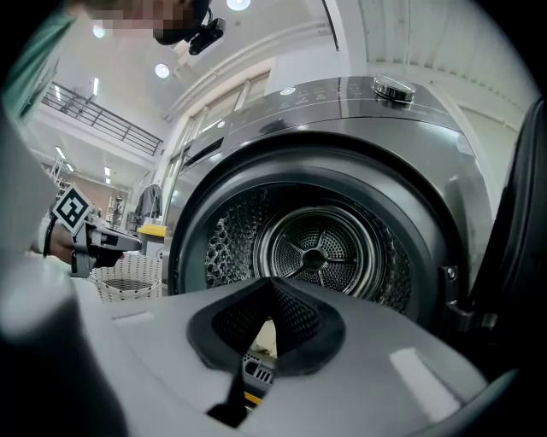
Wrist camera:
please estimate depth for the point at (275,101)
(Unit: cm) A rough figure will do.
16 cm
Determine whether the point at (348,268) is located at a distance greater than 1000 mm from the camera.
nope
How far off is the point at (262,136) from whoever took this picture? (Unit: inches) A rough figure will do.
6 in
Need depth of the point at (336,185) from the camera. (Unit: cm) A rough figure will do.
12 cm
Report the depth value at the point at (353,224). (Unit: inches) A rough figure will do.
18 in
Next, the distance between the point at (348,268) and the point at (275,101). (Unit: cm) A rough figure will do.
56 cm
